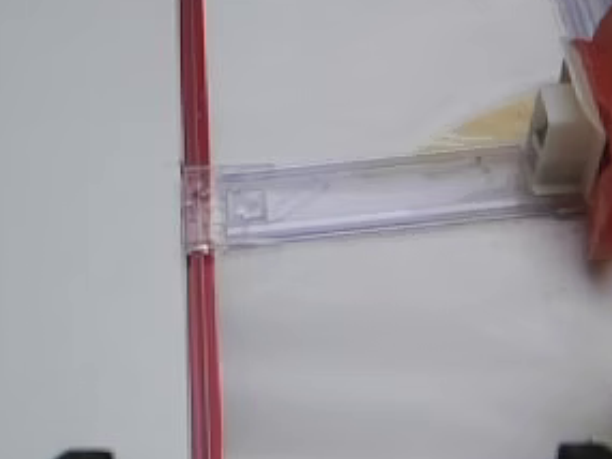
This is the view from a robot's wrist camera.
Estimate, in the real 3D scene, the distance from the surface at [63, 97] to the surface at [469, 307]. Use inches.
About 7.7 in

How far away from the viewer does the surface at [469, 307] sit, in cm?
About 37.6 cm

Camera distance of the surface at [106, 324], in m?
About 0.382 m

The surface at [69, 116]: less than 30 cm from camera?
Nope

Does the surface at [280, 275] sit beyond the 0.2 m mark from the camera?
Yep

